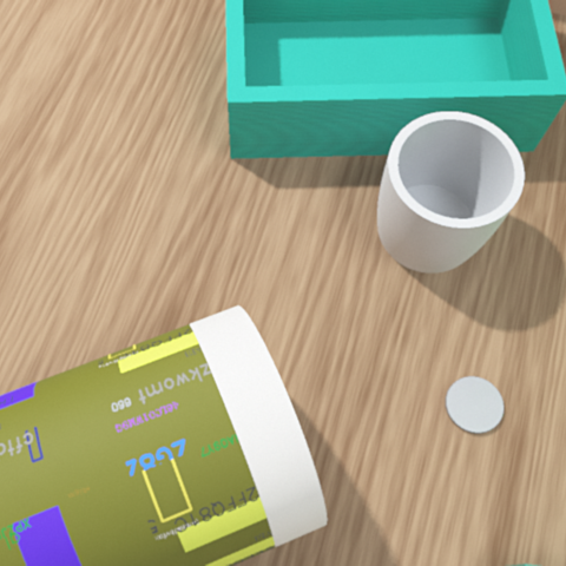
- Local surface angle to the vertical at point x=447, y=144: 2 degrees
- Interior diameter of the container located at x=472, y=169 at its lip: 37 millimetres
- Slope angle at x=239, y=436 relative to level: 12 degrees
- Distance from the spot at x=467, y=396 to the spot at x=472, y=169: 79 millimetres
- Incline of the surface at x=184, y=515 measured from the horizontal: 36 degrees
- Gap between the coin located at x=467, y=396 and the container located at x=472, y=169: 39 millimetres
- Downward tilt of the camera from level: 67 degrees
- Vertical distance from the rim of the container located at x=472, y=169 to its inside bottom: 38 millimetres
